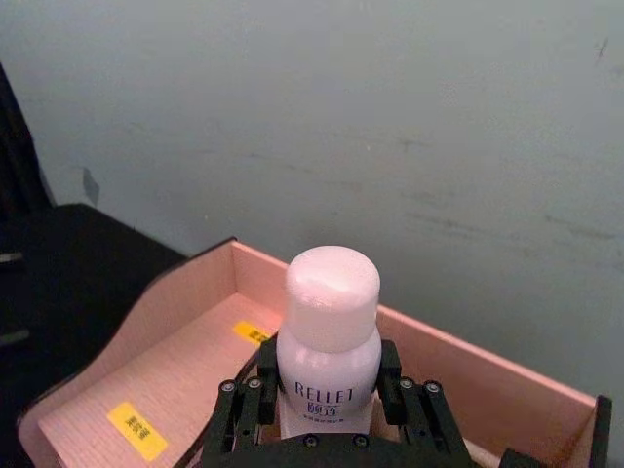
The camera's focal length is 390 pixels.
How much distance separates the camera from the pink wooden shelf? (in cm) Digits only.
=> 29
